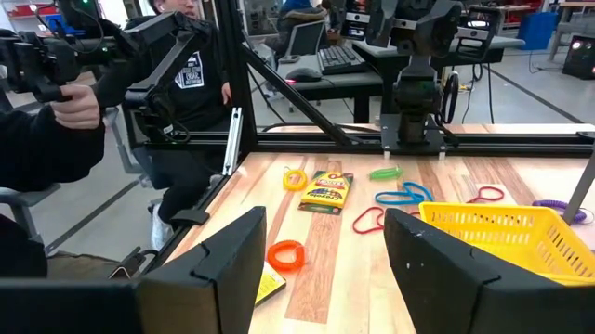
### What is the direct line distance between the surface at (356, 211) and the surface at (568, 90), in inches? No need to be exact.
172 inches

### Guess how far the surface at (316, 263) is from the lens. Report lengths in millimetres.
390 millimetres

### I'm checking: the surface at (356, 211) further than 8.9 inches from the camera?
yes

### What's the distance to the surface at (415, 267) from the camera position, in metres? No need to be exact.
0.08 metres

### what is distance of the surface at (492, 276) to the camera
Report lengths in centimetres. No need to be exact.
6 centimetres

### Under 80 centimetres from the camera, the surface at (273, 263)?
yes

